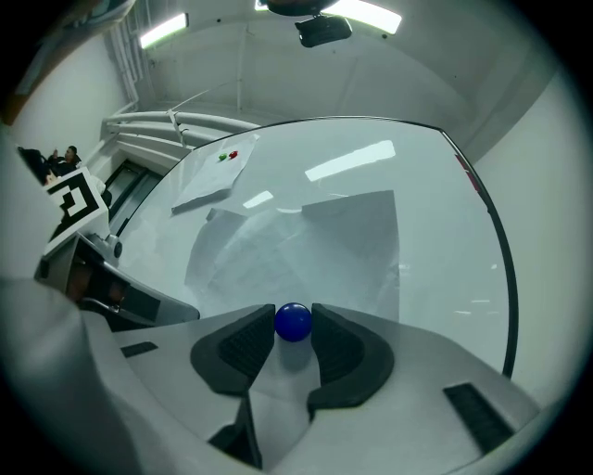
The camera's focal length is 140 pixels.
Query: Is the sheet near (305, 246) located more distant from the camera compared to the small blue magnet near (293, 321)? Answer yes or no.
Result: yes
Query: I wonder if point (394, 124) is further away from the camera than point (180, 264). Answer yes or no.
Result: yes
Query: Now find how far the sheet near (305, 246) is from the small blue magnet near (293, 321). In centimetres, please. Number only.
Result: 7.4
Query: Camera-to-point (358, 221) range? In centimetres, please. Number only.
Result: 14.9
